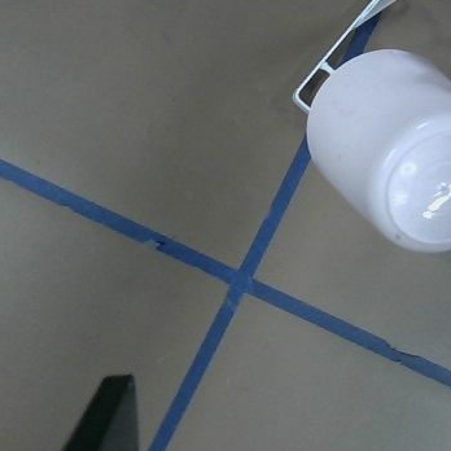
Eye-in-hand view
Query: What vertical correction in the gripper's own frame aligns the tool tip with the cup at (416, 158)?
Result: Shift 5.7 cm up.
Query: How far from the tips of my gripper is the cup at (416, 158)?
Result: Close to 9.4 cm.
